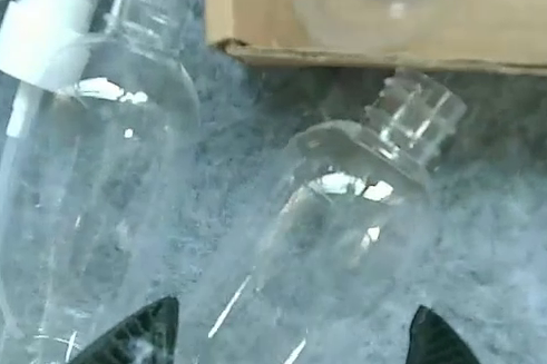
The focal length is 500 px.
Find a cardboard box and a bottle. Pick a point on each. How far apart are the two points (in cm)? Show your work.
Cardboard box: pixel (508, 17), depth ≈ 11.5 cm
Bottle: pixel (310, 259), depth ≈ 14.0 cm
Difference across the image ≈ 7.1 cm
Depth difference = 14.0 − 11.5 = 2.5 cm
Straight-line distance = √(difference across the image² + depth difference²) = √(7.1² + 2.5²) = 7.5 cm
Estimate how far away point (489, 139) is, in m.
0.123
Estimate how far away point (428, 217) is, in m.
0.131
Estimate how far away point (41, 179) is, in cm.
15.0
